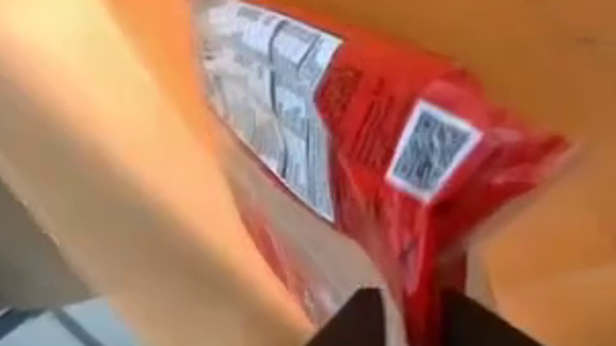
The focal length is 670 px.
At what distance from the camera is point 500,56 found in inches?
7.45

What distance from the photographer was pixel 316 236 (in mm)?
132

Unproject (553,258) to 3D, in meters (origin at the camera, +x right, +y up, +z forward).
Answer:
(0.079, -0.028, 0.209)

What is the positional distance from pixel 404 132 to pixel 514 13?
0.10 metres

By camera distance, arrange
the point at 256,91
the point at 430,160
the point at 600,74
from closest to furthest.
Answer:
the point at 430,160 < the point at 256,91 < the point at 600,74

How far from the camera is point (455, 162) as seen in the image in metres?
0.09

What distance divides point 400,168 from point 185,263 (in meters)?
0.14

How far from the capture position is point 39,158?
0.20 metres

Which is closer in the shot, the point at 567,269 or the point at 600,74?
the point at 600,74

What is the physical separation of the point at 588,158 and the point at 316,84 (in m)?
0.10

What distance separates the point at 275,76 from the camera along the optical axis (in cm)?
13.6

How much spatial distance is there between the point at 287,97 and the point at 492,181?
53 millimetres

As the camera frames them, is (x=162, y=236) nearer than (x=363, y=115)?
No

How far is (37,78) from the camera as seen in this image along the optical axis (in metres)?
0.20

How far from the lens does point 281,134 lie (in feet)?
0.44

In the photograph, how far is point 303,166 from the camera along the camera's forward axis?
0.416ft

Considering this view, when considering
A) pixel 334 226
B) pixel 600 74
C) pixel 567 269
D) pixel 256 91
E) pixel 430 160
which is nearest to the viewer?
pixel 430 160

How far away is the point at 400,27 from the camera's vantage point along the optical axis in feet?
0.66

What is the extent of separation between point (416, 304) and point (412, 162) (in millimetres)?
21

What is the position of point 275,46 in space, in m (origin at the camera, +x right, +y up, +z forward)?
(-0.006, 0.026, 0.137)

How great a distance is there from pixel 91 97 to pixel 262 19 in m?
0.09

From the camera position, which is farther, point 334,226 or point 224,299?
point 224,299

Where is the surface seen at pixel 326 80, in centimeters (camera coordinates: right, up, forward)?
(0.3, 1.6, 11.9)
